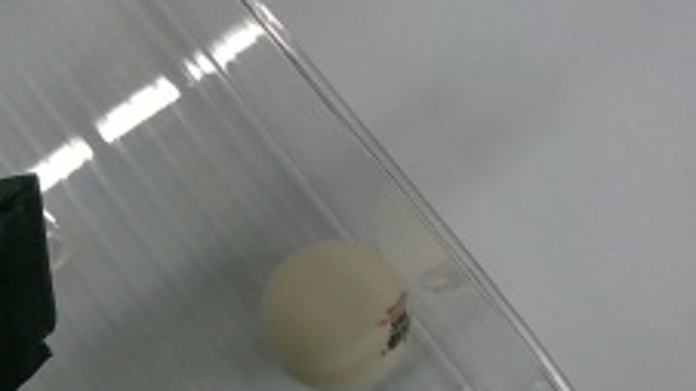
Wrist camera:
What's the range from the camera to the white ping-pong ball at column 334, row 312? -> From the viewpoint of this photo, the white ping-pong ball at column 334, row 312 is 16.8 cm away.
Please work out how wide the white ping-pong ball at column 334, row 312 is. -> The width of the white ping-pong ball at column 334, row 312 is 3.7 cm.
